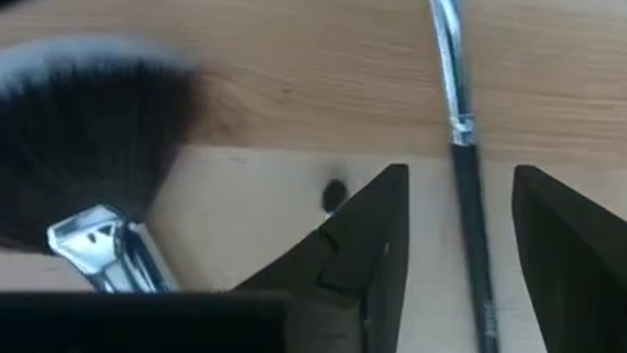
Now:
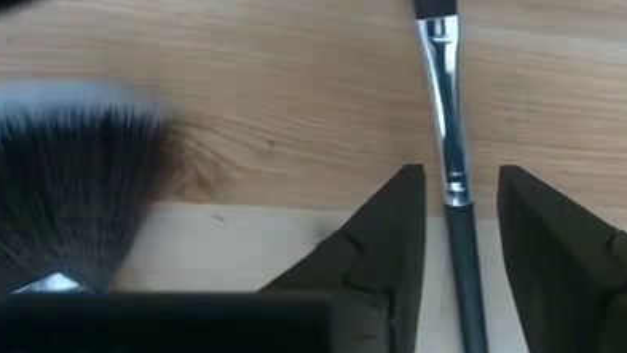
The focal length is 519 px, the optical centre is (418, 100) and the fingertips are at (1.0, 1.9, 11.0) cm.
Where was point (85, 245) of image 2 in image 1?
[123, 181]
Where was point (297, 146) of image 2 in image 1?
[310, 94]
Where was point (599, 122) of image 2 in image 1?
[590, 71]
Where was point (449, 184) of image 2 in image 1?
[455, 125]
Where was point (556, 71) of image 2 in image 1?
[551, 23]
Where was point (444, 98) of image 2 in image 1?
[448, 51]
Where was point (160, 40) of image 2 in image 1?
out of view
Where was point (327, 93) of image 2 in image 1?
[340, 45]
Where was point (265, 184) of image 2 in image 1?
[280, 130]
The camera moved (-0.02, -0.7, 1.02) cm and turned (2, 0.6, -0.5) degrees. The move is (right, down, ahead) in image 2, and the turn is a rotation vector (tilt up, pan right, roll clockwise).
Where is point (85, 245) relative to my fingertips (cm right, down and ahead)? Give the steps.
In image 1: (123, 181)
Lens distortion: small
Corrected for the turn = (123, 181) rotated by (-2, -0.6, 0.5) degrees = (113, 198)
Parallax in y = 198 - 245 = -47 px
Pixels from centre = 198 - 100 = 98 px
Depth = (focal length * move down - pixels from centre * move ahead) / parallax = (519 * (-0.7) - 98 * 1.02) / (-47) = (-363.3 - 99.96) / (-47) = -463.26 / (-47) = 9.9 cm
Right of the camera = (x - centre x) * depth / focal length = (85 - 418) * 9.9 / 519 = -6.4 cm
Down from the camera = (y - centre y) * depth / focal length = (245 - 100) * 9.9 / 519 = 2.8 cm
From the fingertips = (right, down, depth) - fingertips = (-6.4, 2.8, 9.9) - (1.0, 1.9, 11.0) = (-7.4, 0.9, -1.1) cm
Between the fingers? no
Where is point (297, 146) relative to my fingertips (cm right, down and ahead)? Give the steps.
In image 1: (310, 94)
Lens distortion: small
Corrected for the turn = (310, 94) rotated by (-2, -0.6, 0.5) degrees = (304, 111)
Parallax in y = 111 - 146 = -35 px
Pixels from centre = 111 - 100 = 11 px
Depth = (focal length * move down - pixels from centre * move ahead) / parallax = (519 * (-0.7) - 11 * 1.02) / (-35) = (-363.3 - 11.22) / (-35) = -374.52 / (-35) = 10.7 cm
Right of the camera = (x - centre x) * depth / focal length = (297 - 418) * 10.7 / 519 = -2.5 cm
Down from the camera = (y - centre y) * depth / focal length = (146 - 100) * 10.7 / 519 = 0.9 cm
From the fingertips = (right, down, depth) - fingertips = (-2.5, 0.9, 10.7) - (1.0, 1.9, 11.0) = (-3.5, -1.0, -0.3) cm
Between the fingers? maybe
